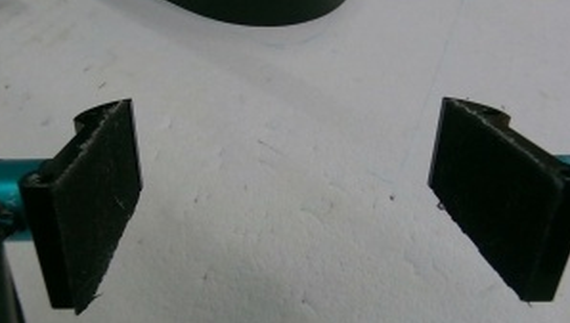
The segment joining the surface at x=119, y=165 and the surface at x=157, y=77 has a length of five inches.
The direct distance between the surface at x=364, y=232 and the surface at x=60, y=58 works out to seven inches.
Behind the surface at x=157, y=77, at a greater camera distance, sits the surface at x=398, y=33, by two inches.
